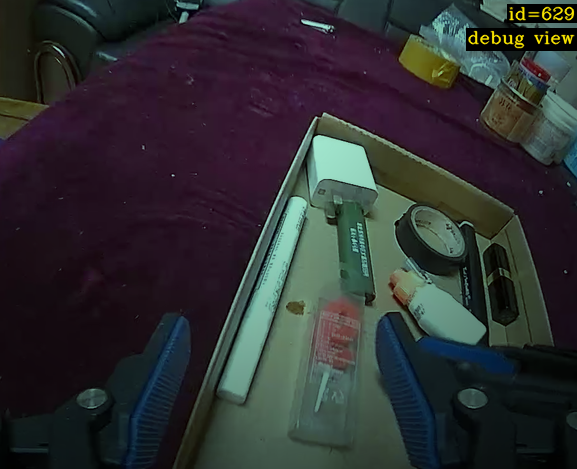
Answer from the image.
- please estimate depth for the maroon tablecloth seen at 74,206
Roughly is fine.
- Approx. 20 centimetres
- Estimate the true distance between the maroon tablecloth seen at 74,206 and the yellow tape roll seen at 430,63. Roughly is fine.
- Approx. 59 centimetres
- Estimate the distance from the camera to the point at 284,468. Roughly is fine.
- Approx. 15 centimetres
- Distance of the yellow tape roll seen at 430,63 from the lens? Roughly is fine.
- Approx. 58 centimetres
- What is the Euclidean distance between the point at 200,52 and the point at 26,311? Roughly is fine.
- Approx. 33 centimetres
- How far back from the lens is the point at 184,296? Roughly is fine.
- Approx. 19 centimetres
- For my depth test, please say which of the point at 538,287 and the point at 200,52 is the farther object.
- The point at 200,52
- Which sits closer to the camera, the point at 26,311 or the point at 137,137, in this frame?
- The point at 26,311
